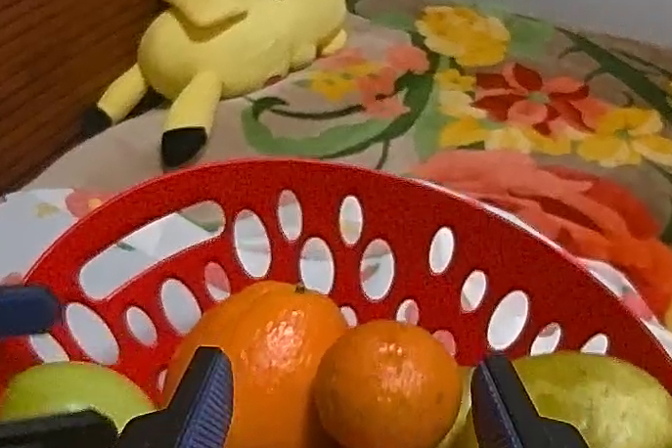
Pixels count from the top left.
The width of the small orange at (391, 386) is 44 mm.
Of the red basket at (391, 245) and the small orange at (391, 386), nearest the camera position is the small orange.
